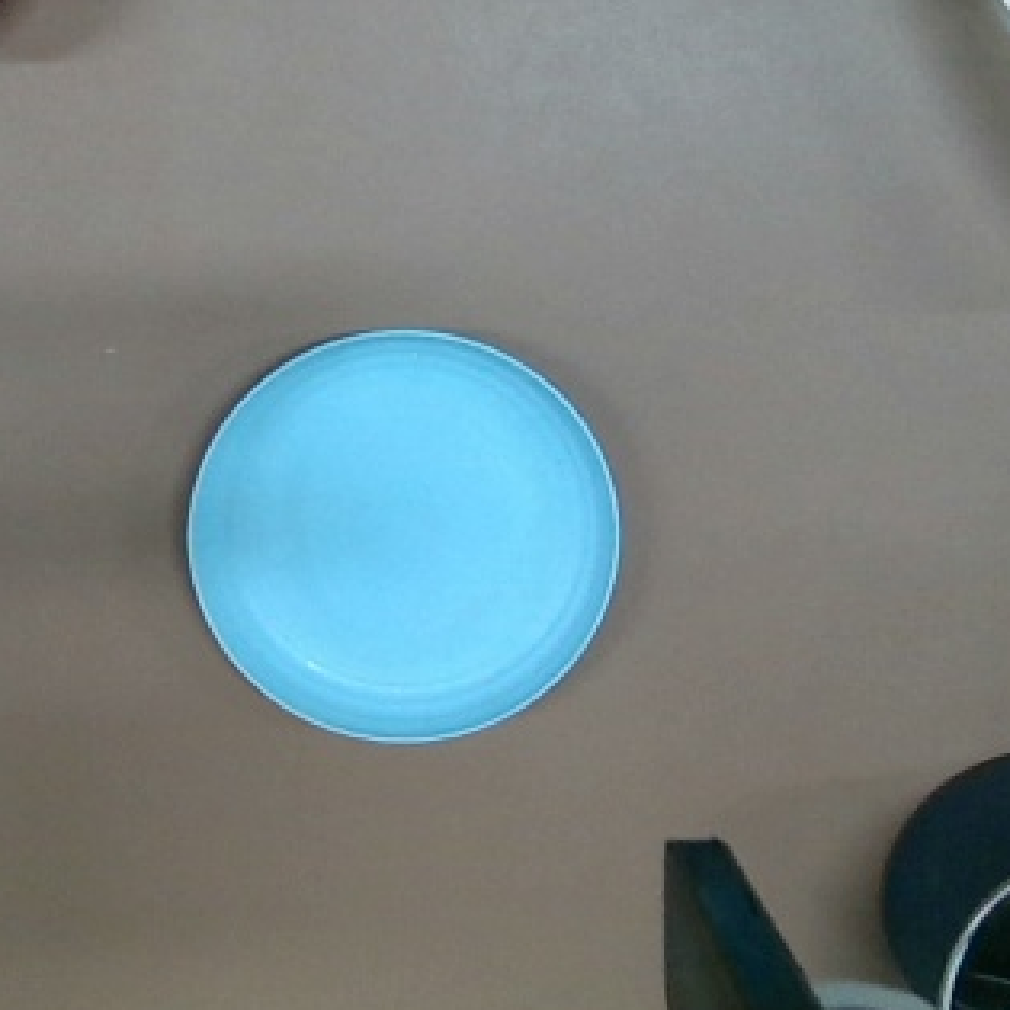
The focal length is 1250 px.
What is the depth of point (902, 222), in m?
0.57
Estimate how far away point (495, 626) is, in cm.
60.7
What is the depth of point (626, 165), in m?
0.57
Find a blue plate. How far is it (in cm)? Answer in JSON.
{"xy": [402, 533], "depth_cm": 60.2}
